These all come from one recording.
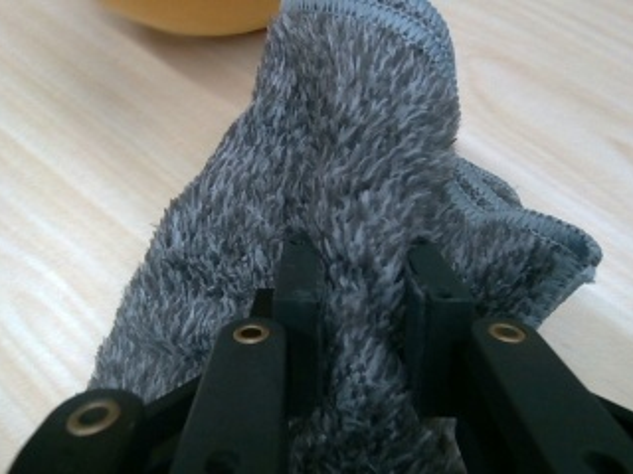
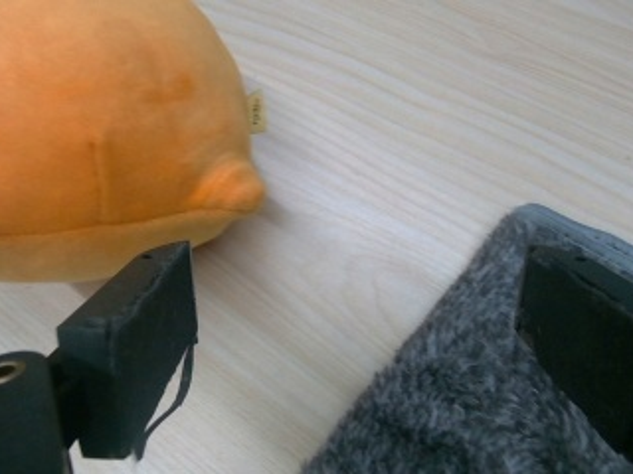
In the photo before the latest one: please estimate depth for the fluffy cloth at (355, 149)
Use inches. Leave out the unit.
3.9

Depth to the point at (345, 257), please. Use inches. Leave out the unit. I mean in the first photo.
3.7

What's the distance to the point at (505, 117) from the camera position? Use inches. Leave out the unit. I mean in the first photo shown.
7.2

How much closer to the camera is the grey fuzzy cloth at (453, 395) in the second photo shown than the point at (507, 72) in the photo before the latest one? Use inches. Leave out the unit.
1.5

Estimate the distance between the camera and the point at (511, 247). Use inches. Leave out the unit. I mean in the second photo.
7.0

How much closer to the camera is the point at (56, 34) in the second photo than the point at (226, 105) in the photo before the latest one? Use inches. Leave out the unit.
2.5

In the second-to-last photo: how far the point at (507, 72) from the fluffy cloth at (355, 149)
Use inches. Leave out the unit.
5.1

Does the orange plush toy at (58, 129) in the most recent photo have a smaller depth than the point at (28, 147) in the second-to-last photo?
yep

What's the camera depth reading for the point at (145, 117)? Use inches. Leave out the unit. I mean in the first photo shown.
7.3

